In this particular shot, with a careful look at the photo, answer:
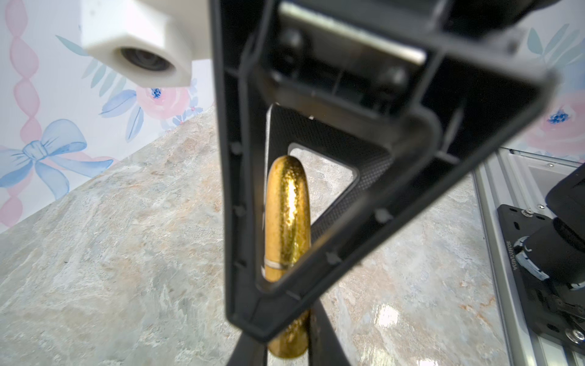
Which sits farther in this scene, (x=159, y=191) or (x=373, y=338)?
(x=159, y=191)

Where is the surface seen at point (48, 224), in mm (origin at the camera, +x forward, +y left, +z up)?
(350, 410, -62)

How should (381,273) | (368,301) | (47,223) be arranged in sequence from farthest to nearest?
(47,223) > (381,273) > (368,301)

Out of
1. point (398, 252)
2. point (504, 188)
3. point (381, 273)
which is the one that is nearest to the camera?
point (381, 273)

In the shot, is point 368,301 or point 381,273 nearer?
point 368,301

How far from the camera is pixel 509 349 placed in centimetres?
22.9

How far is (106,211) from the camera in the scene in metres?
0.366

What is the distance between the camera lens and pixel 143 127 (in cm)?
51.1

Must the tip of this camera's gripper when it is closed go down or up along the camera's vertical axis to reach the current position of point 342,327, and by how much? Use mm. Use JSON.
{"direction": "down", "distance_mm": 108}

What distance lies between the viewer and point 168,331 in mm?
243

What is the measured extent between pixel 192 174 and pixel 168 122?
0.759ft

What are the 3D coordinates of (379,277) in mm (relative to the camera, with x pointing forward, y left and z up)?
(284, -126, -119)

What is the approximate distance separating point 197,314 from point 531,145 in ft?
2.468

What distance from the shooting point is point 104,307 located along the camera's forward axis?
26.0 centimetres

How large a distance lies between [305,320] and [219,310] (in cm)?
22.9

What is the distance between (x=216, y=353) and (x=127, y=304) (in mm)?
135

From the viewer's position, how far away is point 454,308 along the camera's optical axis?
256 millimetres

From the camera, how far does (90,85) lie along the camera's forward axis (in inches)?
15.82

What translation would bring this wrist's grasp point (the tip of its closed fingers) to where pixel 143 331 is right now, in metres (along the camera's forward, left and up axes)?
(0.148, 0.171, -0.111)

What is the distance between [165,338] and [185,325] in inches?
0.90

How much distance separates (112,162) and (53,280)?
26.0 cm

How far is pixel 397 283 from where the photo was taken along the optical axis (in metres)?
0.277

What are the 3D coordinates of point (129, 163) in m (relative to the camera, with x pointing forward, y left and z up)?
(0.458, 0.355, 0.046)

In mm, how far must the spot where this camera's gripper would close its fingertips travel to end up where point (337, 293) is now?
204

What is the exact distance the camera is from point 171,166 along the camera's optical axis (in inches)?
17.81

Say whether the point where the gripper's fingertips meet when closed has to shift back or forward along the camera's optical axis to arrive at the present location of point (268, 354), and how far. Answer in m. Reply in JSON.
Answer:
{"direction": "back", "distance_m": 0.030}

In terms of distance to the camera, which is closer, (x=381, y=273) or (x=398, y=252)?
(x=381, y=273)
